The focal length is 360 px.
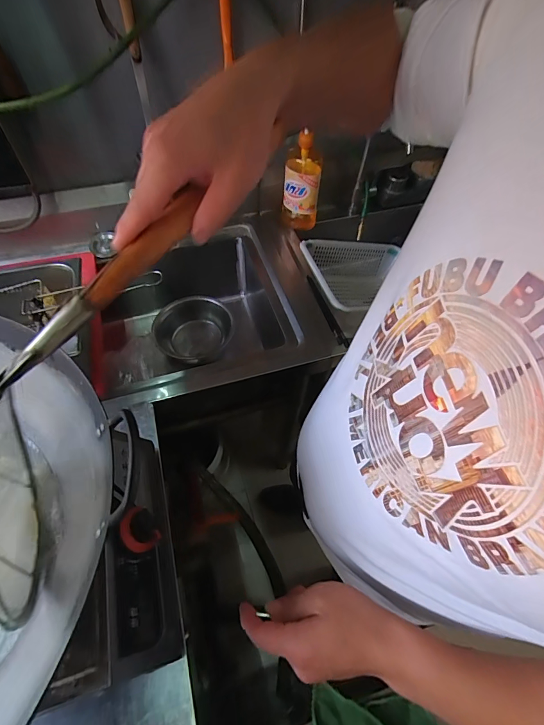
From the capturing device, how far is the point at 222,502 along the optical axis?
0.909 metres

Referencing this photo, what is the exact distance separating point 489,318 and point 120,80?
0.721 metres

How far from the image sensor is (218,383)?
736mm

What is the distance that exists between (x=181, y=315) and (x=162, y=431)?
368 mm

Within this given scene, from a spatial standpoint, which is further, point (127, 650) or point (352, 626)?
point (127, 650)

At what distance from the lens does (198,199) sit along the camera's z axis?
272 mm

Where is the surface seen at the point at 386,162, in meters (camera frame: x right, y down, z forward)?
(0.336, -0.587, 1.054)

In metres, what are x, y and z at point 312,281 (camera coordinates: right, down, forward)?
(0.107, -0.217, 0.961)

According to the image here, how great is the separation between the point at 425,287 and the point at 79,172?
34.34 inches

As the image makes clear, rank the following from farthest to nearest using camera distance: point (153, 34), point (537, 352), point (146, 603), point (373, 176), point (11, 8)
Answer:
point (373, 176), point (11, 8), point (153, 34), point (146, 603), point (537, 352)

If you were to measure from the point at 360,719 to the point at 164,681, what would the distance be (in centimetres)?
24.7

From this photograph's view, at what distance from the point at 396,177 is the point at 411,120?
0.863m

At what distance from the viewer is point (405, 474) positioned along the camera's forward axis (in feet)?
0.866

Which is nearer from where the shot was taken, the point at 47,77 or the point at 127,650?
the point at 127,650

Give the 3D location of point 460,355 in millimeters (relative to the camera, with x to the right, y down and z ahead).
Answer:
(113, -4, 216)

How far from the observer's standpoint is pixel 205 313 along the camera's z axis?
108.5 centimetres

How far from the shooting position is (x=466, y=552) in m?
0.229

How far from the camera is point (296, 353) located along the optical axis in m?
0.797

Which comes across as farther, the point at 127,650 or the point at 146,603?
the point at 146,603

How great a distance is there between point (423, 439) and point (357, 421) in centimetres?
7.4

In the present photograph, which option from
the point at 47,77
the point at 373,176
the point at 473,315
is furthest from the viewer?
the point at 373,176

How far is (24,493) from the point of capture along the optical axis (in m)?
0.375

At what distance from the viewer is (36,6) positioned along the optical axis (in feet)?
2.290
